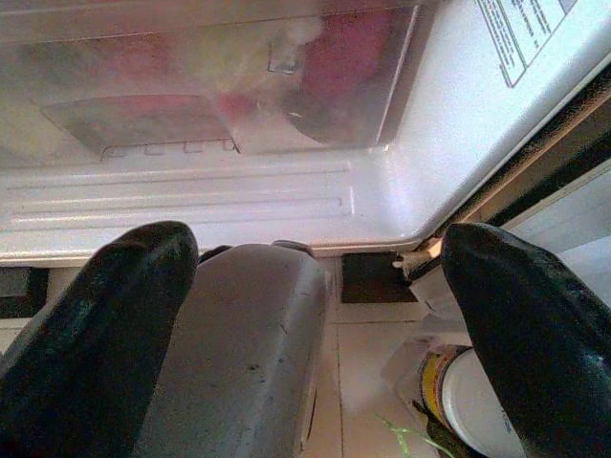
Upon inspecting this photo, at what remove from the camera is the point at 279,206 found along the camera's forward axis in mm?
408

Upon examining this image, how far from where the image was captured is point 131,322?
0.068 meters

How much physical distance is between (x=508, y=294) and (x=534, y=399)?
0.061 ft

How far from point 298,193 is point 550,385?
0.354 meters

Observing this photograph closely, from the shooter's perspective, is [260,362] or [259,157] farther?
[259,157]

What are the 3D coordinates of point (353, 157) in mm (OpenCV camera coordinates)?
(51, -76, 412)

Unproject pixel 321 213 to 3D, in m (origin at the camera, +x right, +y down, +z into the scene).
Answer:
(0.017, -0.016, 0.401)

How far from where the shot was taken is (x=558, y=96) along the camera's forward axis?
0.539 feet

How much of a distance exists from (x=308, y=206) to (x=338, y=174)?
0.046 metres

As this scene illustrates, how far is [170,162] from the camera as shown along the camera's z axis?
0.434 metres

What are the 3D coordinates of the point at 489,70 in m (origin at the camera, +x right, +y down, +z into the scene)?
(0.095, -0.082, 0.199)

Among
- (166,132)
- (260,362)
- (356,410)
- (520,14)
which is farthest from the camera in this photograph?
(356,410)

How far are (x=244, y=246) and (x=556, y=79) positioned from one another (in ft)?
0.489

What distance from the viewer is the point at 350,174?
0.408 meters

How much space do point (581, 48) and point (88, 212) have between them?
17.75 inches

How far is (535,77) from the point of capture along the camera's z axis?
0.166m

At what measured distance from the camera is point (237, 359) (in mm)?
112

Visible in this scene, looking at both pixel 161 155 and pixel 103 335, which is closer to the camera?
pixel 103 335

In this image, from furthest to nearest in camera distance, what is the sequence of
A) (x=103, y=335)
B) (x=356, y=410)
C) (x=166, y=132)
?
(x=356, y=410)
(x=166, y=132)
(x=103, y=335)

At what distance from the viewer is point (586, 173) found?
0.174 m

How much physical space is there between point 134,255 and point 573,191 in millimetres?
197

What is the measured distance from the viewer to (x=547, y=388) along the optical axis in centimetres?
6.5

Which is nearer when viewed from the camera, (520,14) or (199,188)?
(520,14)
